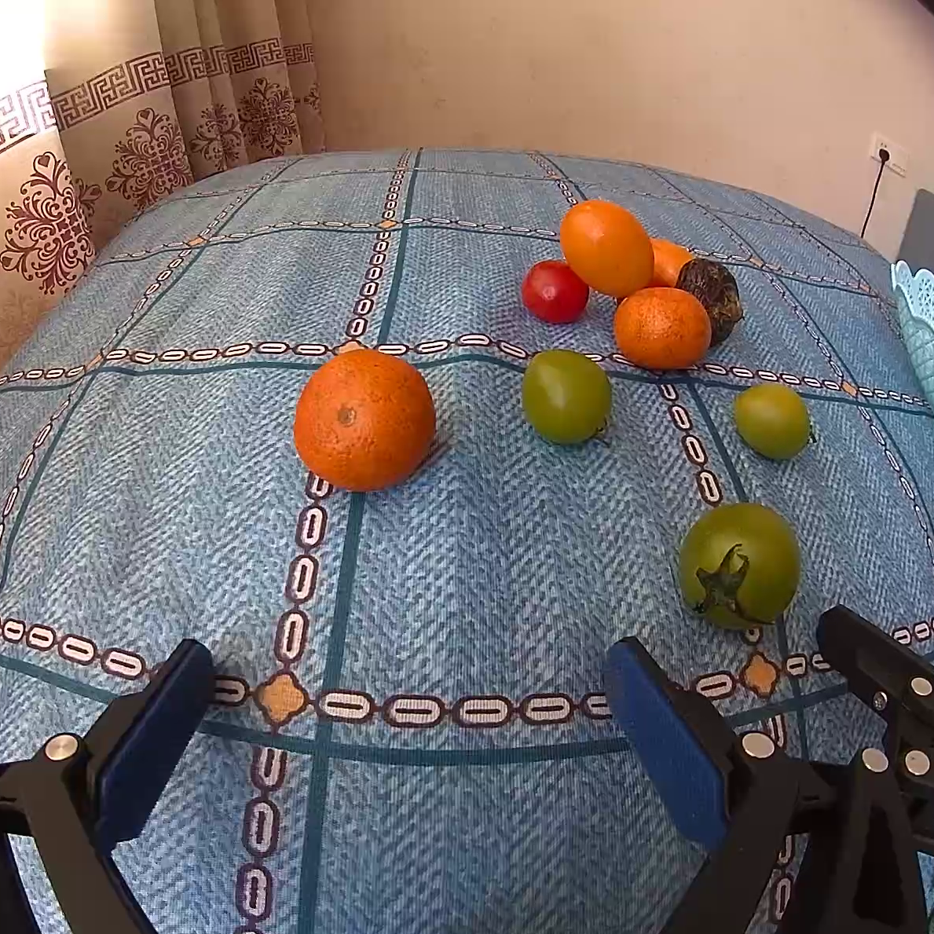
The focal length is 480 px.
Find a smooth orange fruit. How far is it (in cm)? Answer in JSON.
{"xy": [606, 247], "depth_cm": 15.3}
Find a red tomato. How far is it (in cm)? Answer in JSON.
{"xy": [555, 292], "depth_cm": 18.2}
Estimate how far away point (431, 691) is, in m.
0.107
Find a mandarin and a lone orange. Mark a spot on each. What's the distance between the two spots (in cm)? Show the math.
Mandarin: at (663, 327), depth ≈ 15.0 cm
Lone orange: at (364, 420), depth ≈ 12.0 cm
Gap across the image ≈ 11.4 cm
Depth gap = 15.0 - 12.0 = 3.0 cm
Straight-line distance = √(gap across the image² + depth gap²) = √(11.4² + 3.0²) = 11.8 cm
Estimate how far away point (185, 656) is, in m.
0.097
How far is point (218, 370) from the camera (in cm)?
17.9
